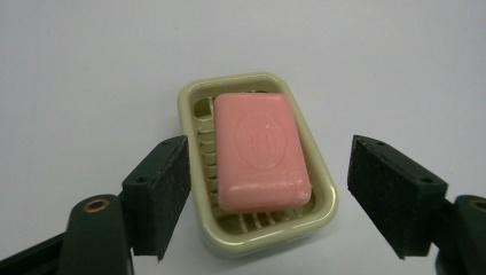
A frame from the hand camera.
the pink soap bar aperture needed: 0.05 meters
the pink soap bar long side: 0.07 meters
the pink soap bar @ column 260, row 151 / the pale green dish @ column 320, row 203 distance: 0.05 meters
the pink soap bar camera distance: 0.14 meters
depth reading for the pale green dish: 0.15 meters
